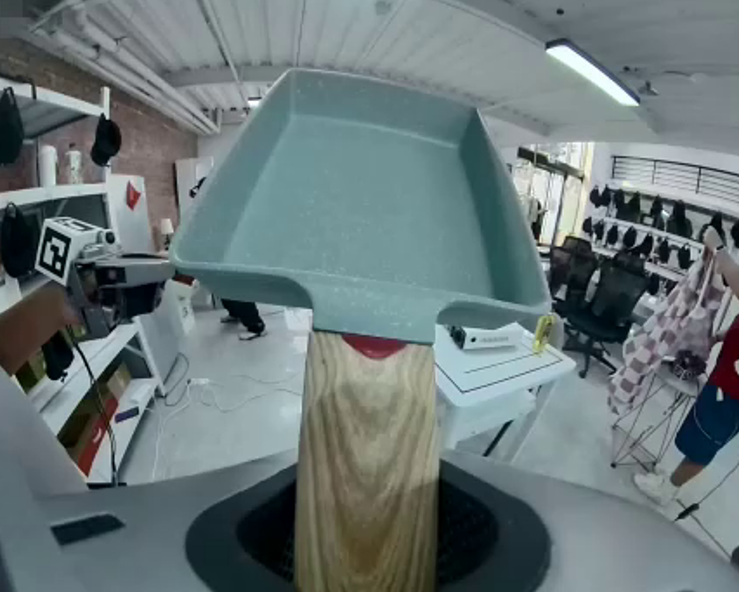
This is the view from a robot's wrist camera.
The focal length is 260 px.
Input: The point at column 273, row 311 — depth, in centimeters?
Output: About 295.9 centimeters
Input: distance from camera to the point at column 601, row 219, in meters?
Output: About 2.650 meters
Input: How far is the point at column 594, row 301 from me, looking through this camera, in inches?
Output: About 88.5 inches
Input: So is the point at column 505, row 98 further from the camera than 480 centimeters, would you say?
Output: No
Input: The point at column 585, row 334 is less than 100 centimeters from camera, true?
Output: No
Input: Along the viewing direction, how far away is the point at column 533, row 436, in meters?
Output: About 1.441 meters
